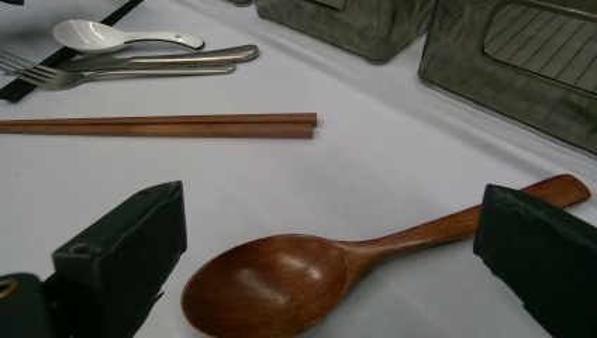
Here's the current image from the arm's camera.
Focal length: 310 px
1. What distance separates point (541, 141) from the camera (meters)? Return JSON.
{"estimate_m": 0.164}
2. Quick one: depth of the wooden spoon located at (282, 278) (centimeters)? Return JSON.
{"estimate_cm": 12.2}
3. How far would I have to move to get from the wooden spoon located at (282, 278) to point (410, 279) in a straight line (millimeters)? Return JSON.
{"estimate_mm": 53}
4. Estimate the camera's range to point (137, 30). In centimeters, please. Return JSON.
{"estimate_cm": 30.4}
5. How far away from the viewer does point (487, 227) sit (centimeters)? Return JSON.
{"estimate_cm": 8.1}
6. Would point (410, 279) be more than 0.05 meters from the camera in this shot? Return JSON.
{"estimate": true}
